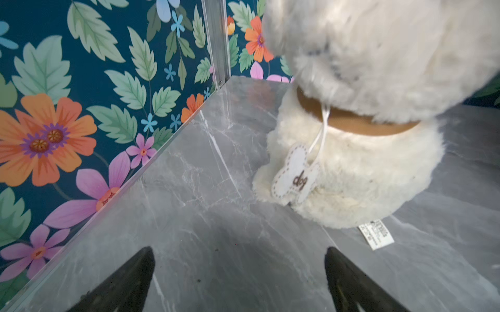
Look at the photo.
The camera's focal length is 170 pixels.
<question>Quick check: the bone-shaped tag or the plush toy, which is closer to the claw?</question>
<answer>The bone-shaped tag.</answer>
